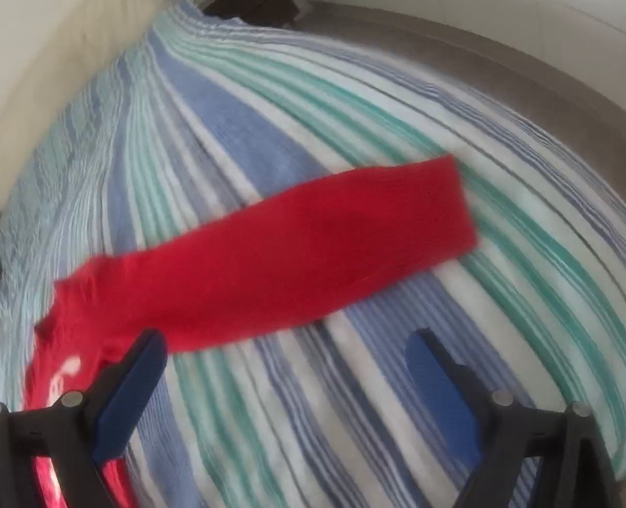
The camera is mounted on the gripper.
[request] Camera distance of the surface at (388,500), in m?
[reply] The estimated depth of the surface at (388,500) from the camera is 0.118 metres.
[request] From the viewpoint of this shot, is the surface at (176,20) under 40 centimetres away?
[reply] No.
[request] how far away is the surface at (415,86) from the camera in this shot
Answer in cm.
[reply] The distance from the camera to the surface at (415,86) is 20.2 centimetres.
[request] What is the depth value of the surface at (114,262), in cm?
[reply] The estimated depth of the surface at (114,262) from the camera is 33.2 centimetres.
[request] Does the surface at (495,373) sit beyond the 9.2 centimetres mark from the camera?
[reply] Yes.
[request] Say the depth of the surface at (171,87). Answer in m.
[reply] The estimated depth of the surface at (171,87) from the camera is 0.508 metres.
